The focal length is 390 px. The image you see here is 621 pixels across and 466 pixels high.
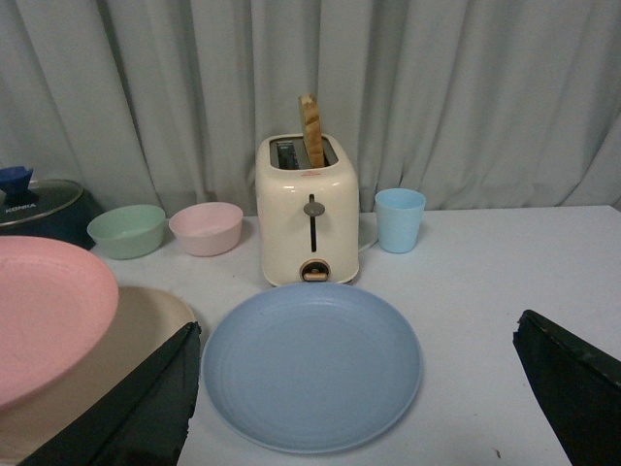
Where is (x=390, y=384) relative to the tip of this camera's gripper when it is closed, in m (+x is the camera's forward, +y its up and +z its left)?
(0.285, -0.125, -0.072)

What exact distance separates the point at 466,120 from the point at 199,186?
0.459 meters

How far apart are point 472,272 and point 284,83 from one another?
39.5 cm

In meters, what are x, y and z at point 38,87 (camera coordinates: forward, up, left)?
(0.578, 0.227, 0.412)

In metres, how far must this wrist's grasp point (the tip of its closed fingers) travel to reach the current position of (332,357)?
0.338

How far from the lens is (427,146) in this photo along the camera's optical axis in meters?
0.636

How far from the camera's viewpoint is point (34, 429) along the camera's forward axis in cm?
35.2

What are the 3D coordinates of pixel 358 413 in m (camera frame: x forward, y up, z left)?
(0.361, -0.164, -0.045)

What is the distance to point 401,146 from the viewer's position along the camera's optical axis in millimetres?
640

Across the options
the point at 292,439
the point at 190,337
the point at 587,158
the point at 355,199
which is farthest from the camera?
the point at 587,158

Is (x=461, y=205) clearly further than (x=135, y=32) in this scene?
Yes

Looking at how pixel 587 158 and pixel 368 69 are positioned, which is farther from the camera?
pixel 587 158

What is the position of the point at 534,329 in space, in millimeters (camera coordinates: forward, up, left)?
(92, -22, -54)

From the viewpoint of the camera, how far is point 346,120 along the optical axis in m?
0.600

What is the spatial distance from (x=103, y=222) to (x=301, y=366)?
439 mm

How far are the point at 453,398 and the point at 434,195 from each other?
0.416 metres

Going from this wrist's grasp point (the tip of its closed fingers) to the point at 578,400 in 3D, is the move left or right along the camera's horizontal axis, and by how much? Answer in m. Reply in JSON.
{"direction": "right", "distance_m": 0.047}

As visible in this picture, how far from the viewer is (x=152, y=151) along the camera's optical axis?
641 millimetres

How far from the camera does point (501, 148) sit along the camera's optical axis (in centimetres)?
65.3

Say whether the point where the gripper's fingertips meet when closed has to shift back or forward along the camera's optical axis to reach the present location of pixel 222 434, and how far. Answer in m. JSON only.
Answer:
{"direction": "forward", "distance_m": 0.251}

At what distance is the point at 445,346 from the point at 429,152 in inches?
13.42

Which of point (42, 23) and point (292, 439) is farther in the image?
point (42, 23)

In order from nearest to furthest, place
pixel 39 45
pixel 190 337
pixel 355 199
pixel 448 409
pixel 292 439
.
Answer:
pixel 190 337 < pixel 292 439 < pixel 448 409 < pixel 355 199 < pixel 39 45

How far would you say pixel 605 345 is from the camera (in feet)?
1.430

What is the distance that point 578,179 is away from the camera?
27.43 inches

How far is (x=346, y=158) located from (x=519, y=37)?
316 mm

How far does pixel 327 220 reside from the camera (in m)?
0.466
